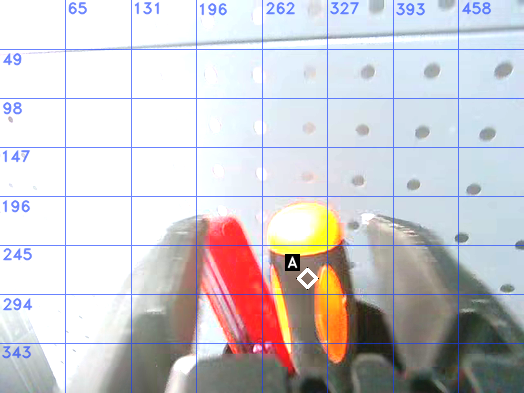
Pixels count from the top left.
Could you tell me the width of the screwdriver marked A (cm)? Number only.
2.6
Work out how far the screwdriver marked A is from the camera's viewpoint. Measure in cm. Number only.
9.9
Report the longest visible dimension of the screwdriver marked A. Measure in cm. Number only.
5.2
